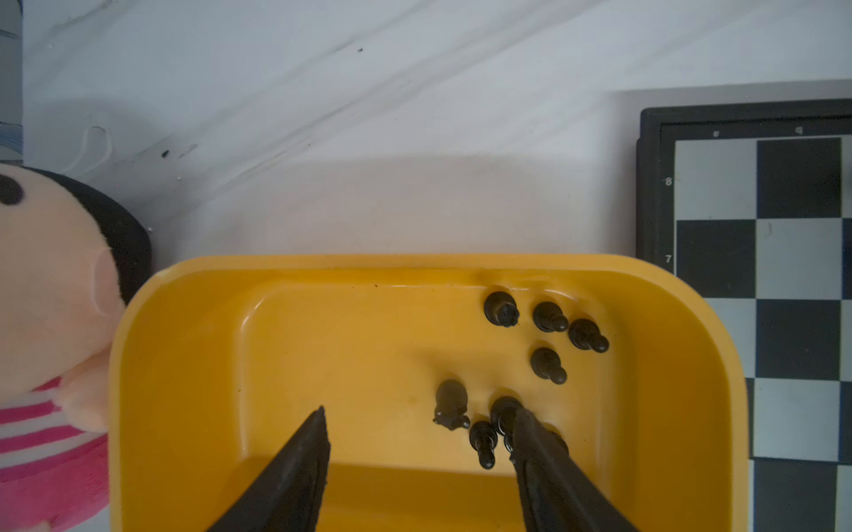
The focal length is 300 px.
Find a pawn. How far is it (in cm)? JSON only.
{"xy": [546, 362], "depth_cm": 15.7}
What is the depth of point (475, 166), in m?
0.175
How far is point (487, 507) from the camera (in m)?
0.171
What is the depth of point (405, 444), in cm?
17.7
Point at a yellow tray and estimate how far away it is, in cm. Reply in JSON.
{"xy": [250, 340], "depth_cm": 18.5}
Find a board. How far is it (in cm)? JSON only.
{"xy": [743, 172], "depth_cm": 14.2}
